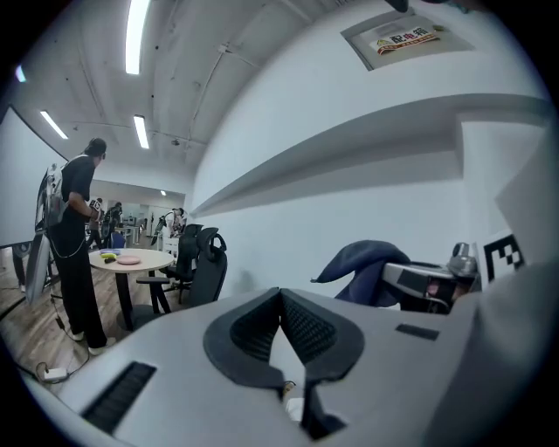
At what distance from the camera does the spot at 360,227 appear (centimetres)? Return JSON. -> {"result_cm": 39.9}
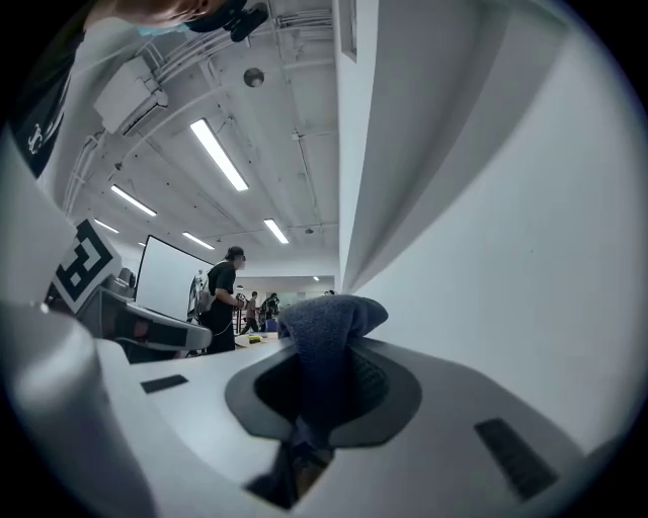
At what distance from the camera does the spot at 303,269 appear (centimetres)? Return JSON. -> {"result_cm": 490.1}
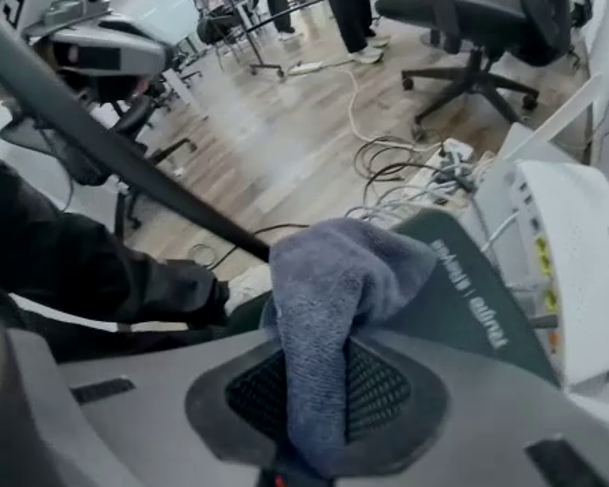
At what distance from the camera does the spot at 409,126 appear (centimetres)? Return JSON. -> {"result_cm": 68.3}
